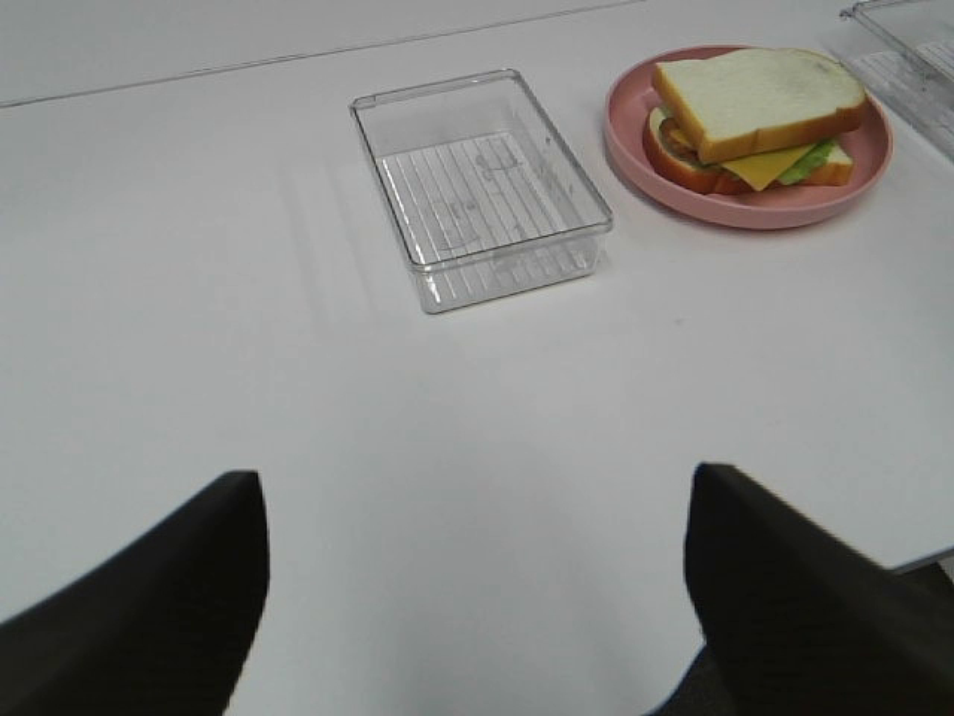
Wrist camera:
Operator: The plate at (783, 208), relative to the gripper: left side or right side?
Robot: To center on the plate at (783, 208), the arm must translate right.
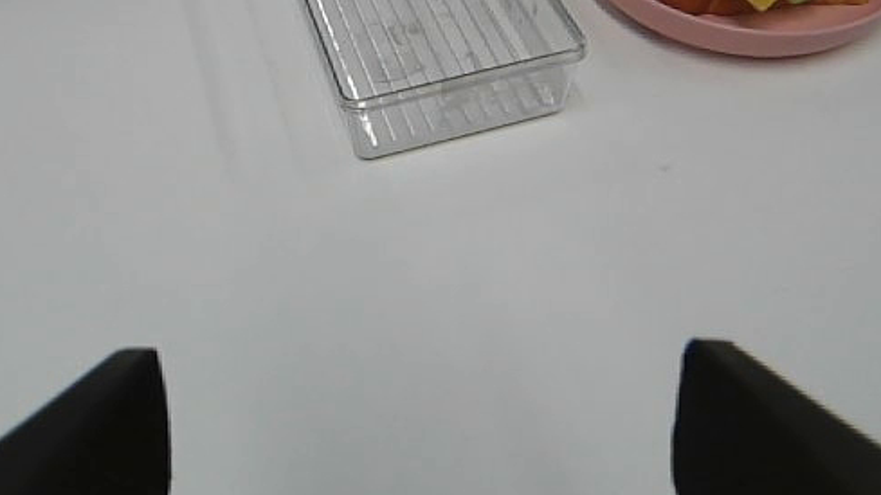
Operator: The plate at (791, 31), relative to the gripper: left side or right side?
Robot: To center on the plate at (791, 31), the arm must translate right.
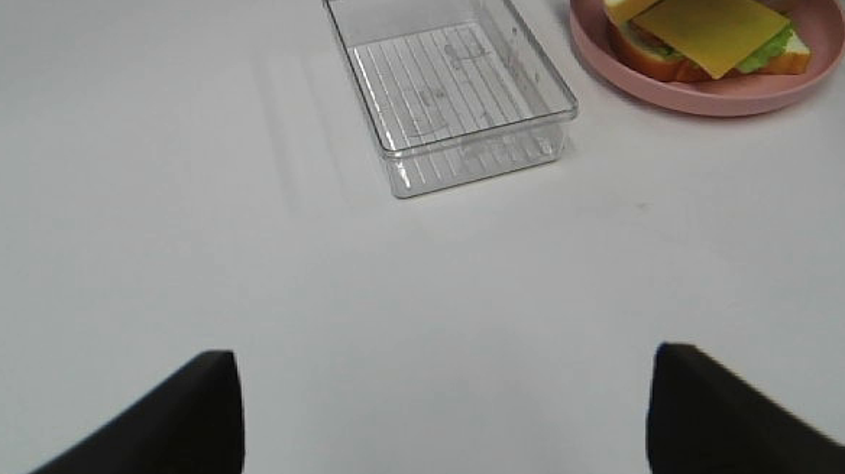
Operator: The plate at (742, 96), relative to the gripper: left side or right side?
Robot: To center on the plate at (742, 96), the arm must translate right.
